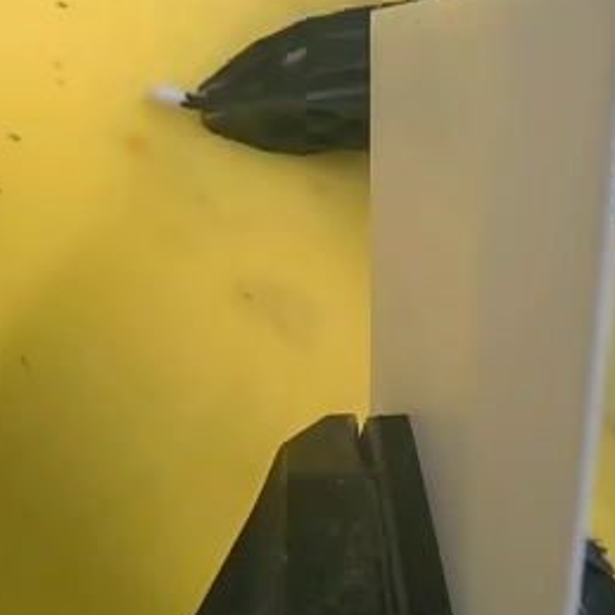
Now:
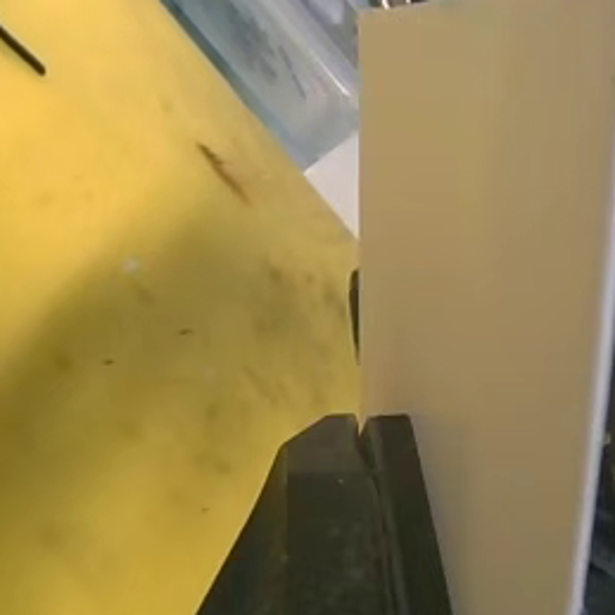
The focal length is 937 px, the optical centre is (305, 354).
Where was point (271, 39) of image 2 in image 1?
out of view
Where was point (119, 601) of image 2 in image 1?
[330, 350]
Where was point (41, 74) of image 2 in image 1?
out of view
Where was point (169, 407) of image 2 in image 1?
[359, 157]
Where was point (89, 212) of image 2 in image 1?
out of view
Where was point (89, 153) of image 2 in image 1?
out of view
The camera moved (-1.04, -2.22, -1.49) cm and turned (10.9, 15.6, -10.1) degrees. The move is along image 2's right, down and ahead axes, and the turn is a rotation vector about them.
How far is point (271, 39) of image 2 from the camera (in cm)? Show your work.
In image 1: out of view, so can't triangulate
Estimated depth ≈ 53.8 cm
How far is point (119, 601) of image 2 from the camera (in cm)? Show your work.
In image 1: (330, 350)
Lens distortion: small
Corrected for the turn = (330, 350) rotated by (-10.9, -15.6, 10.1) degrees = (53, 514)
Disparity in y = 514 − 601 = -87 px
Pixels from centre = 514 − 354 = 160 px
Depth = (focal length × move down − pixels from centre × move ahead) ÷ disparity = (937 × (-2.22) − 160 × (-1.49)) ÷ (-87) = (-2080.14 − (-238.4)) ÷ (-87) = -1841.74 ÷ (-87) = 21.2 cm
